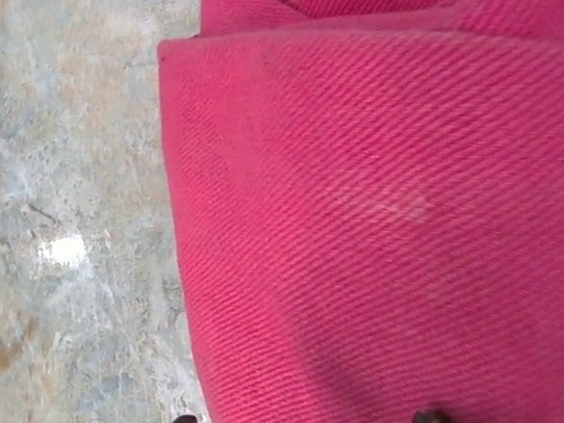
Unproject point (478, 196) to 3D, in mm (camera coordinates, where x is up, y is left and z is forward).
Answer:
(2, -30, 84)

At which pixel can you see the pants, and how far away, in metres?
(407,212), 0.088 metres

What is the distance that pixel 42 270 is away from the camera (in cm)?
21.0

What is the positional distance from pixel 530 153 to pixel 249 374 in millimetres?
70

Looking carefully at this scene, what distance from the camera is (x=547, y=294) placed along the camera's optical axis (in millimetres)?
84

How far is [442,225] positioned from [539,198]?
1.5cm

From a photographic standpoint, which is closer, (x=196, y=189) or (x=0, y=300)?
(x=196, y=189)

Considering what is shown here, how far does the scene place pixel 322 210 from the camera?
0.318ft

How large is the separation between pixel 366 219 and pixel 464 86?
2.6cm

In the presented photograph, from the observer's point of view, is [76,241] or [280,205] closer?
[280,205]

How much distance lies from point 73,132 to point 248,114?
11.6 centimetres

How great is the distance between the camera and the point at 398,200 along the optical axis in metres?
0.088

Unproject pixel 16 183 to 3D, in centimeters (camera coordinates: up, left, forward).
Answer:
(1.1, 10.3, 21.7)

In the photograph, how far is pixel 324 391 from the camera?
0.102m

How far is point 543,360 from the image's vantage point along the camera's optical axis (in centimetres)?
8.5

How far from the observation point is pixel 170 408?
182mm

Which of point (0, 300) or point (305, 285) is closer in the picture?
point (305, 285)

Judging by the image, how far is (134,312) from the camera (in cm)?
19.0
